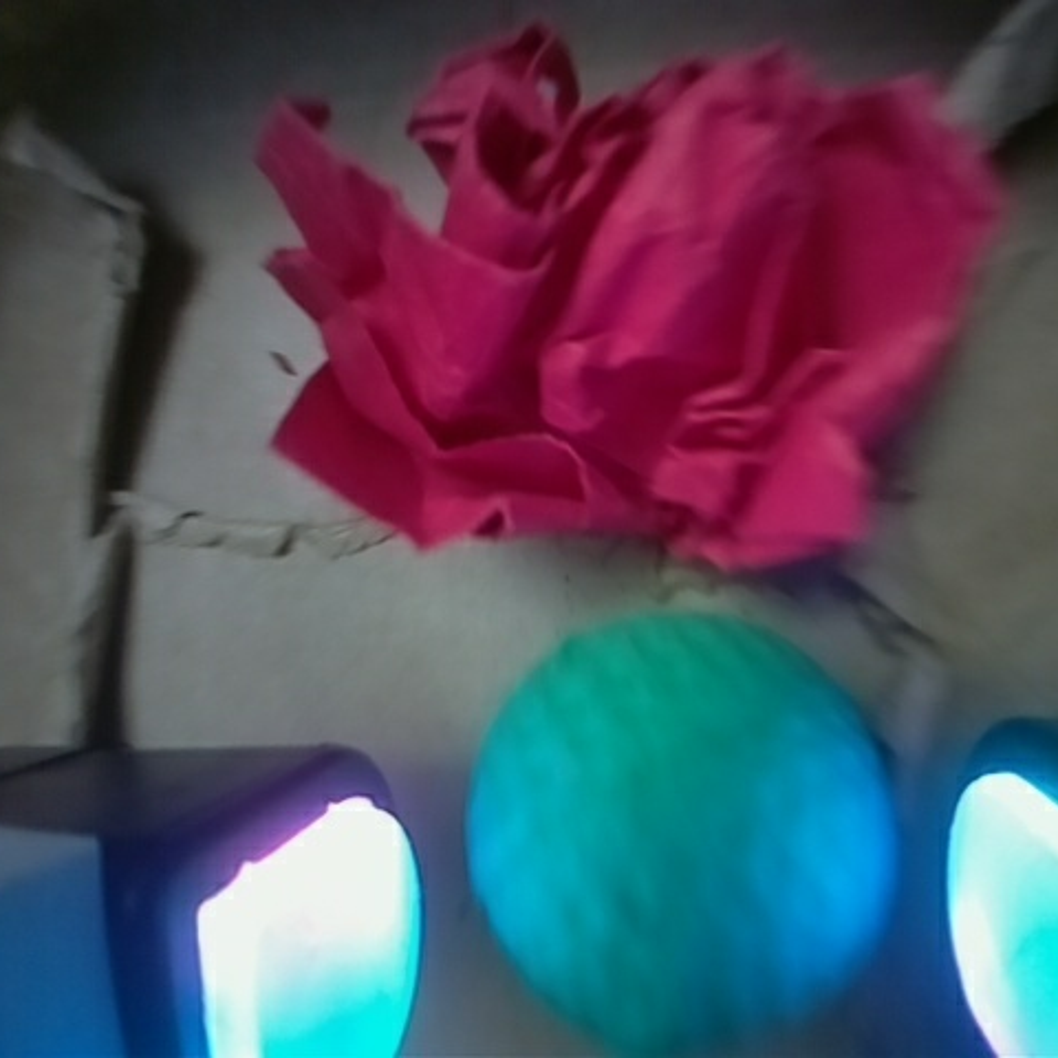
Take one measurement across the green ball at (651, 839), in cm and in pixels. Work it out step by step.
Real size ≈ 3.7 cm
Endpoints: (483, 907), (880, 748)
Size in the image = √((880 − 483)² + (907 − 748)²) = 428 px
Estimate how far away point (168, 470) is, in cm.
9.6
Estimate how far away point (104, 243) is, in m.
0.098
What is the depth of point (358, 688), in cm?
9.2
